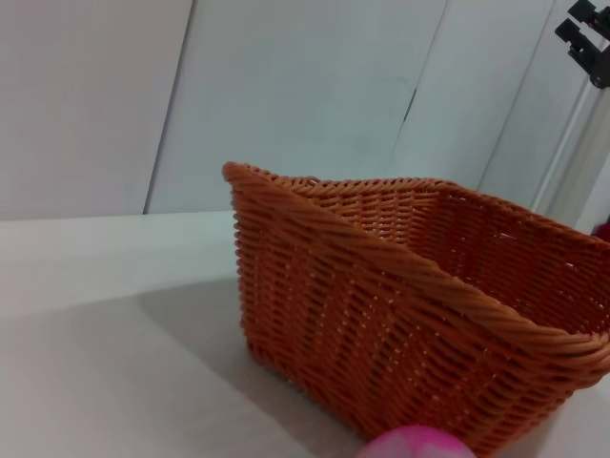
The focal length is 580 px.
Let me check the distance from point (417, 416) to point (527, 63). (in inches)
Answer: 36 in
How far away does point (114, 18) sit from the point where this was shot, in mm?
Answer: 389 mm
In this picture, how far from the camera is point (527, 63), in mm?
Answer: 1034 mm
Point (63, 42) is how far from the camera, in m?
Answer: 0.37 m
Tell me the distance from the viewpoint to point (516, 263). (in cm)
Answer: 47 cm
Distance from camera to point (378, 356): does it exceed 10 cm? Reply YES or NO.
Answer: YES
